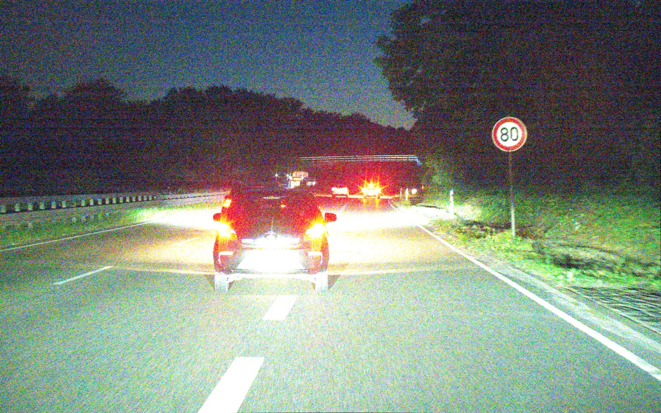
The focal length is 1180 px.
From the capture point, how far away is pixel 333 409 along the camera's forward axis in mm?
8216

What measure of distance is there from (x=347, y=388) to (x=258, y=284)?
6.81 metres

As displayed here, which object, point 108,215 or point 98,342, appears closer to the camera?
point 98,342

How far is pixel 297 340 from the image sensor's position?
1178cm

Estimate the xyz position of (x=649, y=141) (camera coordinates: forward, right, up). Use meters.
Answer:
(26.95, 7.33, 1.37)

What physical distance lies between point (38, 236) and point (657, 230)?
624 inches

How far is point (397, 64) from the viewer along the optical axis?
1883 inches

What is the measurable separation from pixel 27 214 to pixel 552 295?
1843cm

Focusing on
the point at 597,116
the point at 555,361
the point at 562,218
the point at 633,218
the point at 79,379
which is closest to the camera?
the point at 79,379

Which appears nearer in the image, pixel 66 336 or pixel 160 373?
pixel 160 373

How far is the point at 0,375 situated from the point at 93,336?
8.18 feet

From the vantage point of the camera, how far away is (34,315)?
13.8m

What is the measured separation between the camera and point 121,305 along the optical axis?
1505 centimetres

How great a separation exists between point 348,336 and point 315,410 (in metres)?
3.92

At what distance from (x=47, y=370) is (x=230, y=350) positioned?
71.4 inches

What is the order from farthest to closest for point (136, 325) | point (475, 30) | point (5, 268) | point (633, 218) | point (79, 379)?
point (475, 30), point (633, 218), point (5, 268), point (136, 325), point (79, 379)

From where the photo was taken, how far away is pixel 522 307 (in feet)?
49.5

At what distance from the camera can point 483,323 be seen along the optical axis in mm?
13298

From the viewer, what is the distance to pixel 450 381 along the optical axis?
30.8 ft

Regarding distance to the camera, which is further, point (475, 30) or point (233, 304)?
point (475, 30)

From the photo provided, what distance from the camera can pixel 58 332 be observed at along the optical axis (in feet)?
40.1

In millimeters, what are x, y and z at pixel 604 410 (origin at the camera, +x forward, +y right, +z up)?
(8243, 1931, -1447)

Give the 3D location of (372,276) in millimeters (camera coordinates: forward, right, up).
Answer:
(20061, 748, -1261)
